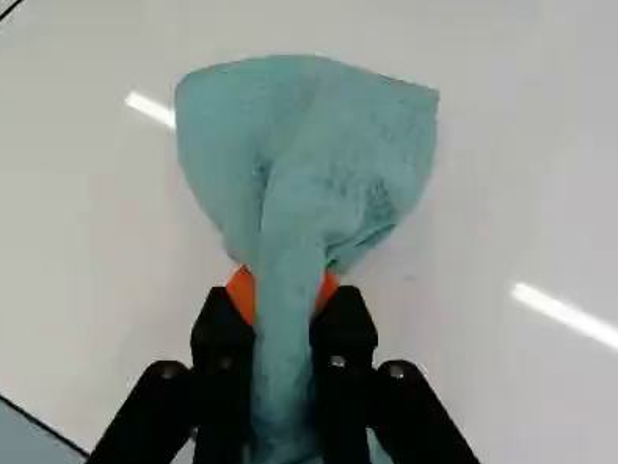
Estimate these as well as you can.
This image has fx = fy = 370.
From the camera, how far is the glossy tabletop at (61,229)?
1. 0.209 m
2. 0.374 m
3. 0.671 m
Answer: 1
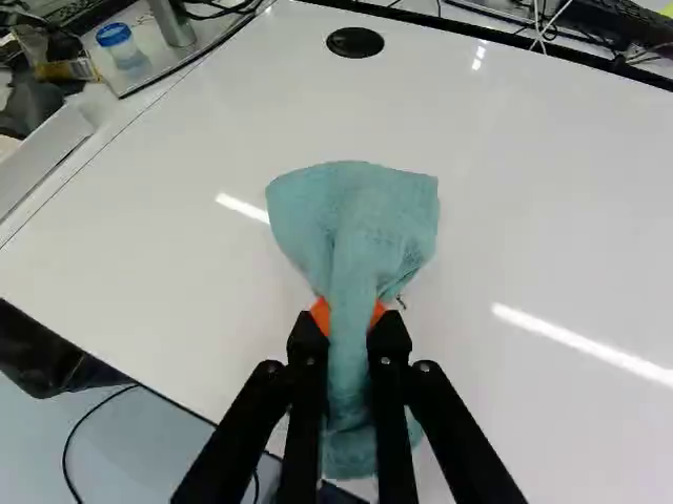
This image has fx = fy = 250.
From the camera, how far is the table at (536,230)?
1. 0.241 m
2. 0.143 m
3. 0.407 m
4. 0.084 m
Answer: 1
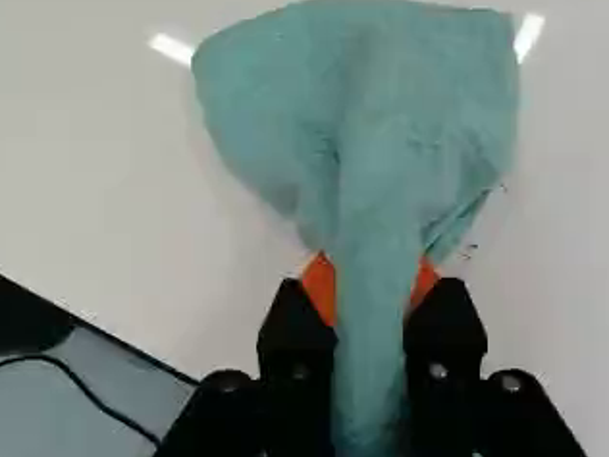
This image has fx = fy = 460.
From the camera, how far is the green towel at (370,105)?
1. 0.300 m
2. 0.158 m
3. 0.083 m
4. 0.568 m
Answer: 2
